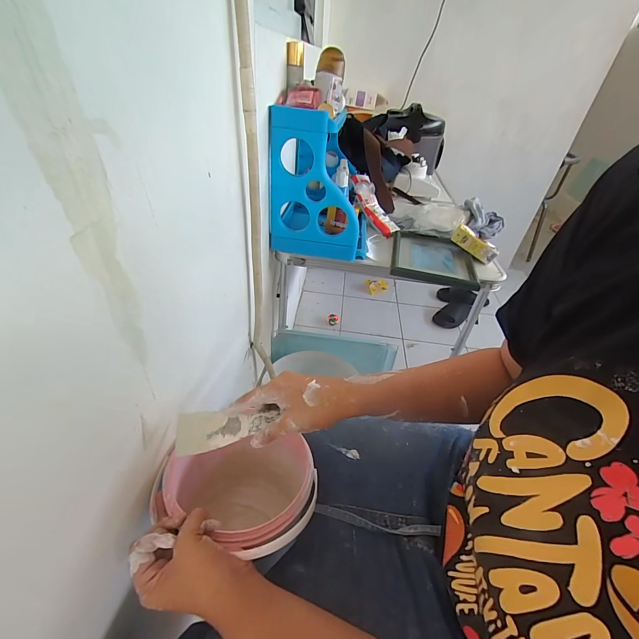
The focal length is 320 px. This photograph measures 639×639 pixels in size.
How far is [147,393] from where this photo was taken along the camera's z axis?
0.358 m

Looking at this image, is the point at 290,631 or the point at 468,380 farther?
the point at 468,380

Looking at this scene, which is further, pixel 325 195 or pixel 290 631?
pixel 325 195

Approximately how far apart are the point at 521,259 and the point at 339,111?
7.027 ft

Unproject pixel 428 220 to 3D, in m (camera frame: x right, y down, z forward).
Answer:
(0.315, -0.286, 0.932)

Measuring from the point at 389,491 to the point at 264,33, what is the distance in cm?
74.6

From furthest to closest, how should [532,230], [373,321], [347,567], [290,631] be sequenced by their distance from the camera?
[532,230] > [373,321] > [347,567] > [290,631]

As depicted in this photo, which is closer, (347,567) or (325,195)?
(347,567)

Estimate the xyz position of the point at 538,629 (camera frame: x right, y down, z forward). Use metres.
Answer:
(0.112, 0.159, 0.166)

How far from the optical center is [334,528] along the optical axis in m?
0.387

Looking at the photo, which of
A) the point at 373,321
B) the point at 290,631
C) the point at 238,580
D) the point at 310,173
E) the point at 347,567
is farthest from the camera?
the point at 373,321

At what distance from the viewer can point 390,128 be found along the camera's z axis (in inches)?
48.10

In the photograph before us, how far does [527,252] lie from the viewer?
2.344 m

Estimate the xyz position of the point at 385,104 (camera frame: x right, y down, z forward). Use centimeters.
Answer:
(32.1, -105.1, 157.3)

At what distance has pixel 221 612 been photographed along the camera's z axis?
0.281 m

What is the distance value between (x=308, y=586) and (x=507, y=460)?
0.269 meters

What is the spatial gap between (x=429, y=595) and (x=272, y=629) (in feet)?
0.515

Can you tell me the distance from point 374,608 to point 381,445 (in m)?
0.183

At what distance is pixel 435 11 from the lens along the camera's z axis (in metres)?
1.513

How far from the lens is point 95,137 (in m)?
0.238

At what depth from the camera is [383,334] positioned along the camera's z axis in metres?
1.540

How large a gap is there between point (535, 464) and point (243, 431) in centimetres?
30.6

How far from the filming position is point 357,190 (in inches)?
39.86
